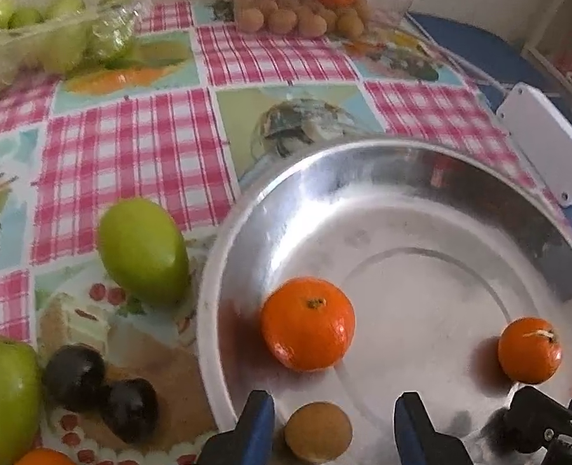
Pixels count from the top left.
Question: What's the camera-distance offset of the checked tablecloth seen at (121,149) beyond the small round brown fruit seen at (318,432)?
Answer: 9.6 centimetres

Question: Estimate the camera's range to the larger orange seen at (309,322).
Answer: 15.1 centimetres

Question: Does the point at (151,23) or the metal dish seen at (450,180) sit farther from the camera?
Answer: the point at (151,23)

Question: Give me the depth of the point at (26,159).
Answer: 22.3 centimetres

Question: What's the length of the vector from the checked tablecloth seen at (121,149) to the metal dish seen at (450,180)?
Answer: 21.0 centimetres

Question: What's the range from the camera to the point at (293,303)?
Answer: 15.5 centimetres

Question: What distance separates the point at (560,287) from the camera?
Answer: 20.3 centimetres

